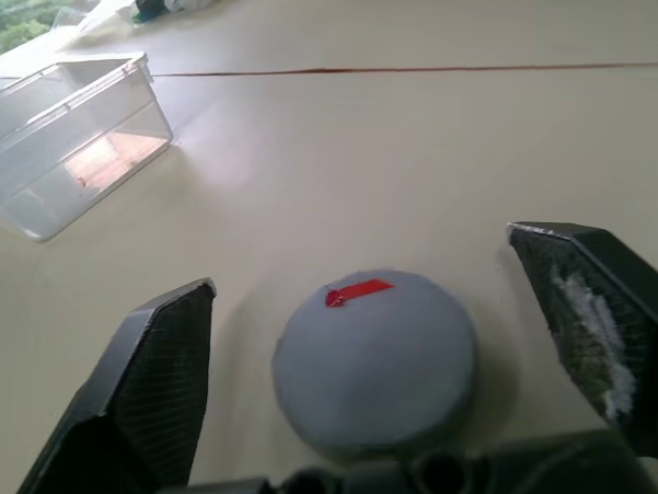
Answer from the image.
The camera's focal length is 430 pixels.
Prompt: please estimate depth for the lid at (376, 358)
Response: 8.5 cm

Prompt: Assess if the surface at (402, 422) is at a larger distance from the camera than the surface at (152, 162).
Response: No

Prompt: what is distance of the surface at (435, 375) to the camera
Response: 8.2 cm

Prompt: Find the distance between the surface at (251, 311) and the camera.
Response: 12.2 cm

Prompt: What's the z-distance of the surface at (231, 457) from the camera?
Response: 9.1 cm

